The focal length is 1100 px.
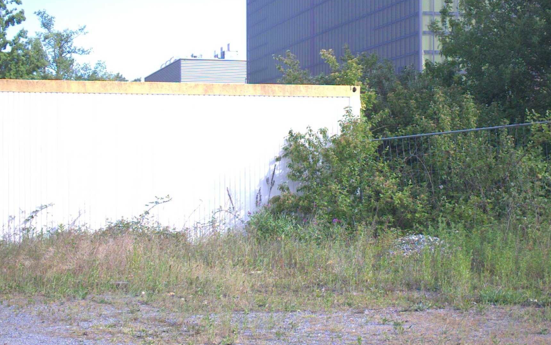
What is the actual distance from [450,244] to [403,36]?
21.5m

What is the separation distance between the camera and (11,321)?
34.2 feet

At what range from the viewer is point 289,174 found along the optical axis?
1796cm

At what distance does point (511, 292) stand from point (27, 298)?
206 inches

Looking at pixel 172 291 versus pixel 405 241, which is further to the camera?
pixel 405 241

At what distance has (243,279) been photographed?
41.5ft

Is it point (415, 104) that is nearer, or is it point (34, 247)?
point (34, 247)

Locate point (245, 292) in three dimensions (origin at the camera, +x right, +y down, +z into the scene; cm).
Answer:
(-33, 131, 1213)

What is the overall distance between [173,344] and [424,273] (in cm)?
550

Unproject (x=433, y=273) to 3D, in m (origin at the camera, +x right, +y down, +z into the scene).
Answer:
(1.91, 1.22, 13.36)

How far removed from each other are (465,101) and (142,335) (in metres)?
11.4

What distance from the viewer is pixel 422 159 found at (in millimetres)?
19357

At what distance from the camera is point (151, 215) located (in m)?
17.1

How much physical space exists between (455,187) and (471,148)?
1102 millimetres

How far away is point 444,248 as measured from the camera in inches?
597

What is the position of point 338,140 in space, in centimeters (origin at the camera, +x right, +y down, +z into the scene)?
(102, -52, 1788)

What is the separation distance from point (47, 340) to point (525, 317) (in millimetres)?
4352

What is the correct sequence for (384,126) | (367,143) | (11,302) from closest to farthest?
(11,302)
(367,143)
(384,126)

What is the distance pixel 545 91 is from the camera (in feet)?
68.0

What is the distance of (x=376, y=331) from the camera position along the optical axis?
32.0 ft

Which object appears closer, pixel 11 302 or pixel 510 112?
pixel 11 302

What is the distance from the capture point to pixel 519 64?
64.5 ft

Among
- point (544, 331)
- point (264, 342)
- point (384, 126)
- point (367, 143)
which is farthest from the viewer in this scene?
point (384, 126)
